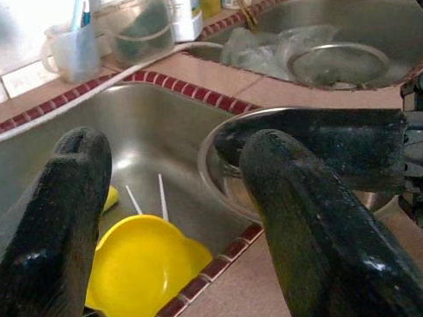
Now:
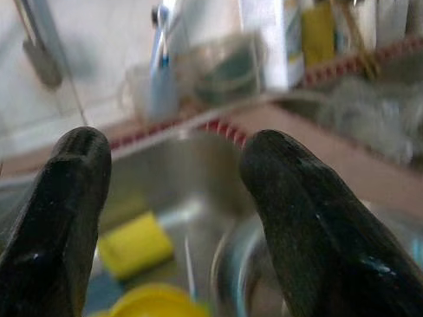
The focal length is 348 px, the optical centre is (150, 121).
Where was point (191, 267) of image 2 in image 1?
[137, 206]
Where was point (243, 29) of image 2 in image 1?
out of view
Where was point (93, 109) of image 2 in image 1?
[12, 74]
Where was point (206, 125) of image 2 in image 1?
[132, 77]
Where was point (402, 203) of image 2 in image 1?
[306, 107]
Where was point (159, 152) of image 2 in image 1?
[92, 107]
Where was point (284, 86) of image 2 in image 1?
[191, 37]
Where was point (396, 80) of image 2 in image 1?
[268, 29]
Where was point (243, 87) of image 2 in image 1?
[159, 39]
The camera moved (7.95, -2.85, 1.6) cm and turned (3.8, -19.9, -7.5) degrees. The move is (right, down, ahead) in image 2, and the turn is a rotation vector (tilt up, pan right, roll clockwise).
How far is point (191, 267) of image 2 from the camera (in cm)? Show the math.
Match in image 1: (137, 206)
Lens distortion: small
Without the rotation = (137, 206) rotated by (-3.8, 19.9, 7.5) degrees = (248, 241)
Disparity in x = 248 − 191 = 57 px
Pixels from centre = 248 − 150 = 98 px
Depth = (focal length × move right − pixels from centre × move ahead) ÷ disparity = (348 × 7.95 − 98 × 1.6) ÷ 57 = (2766.6 − 156.8) ÷ 57 = 2609.8 ÷ 57 = 45.8 cm
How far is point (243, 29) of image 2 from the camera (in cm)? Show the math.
Match in image 1: out of view, so can't triangulate
Estimated depth ≈ 51.8 cm
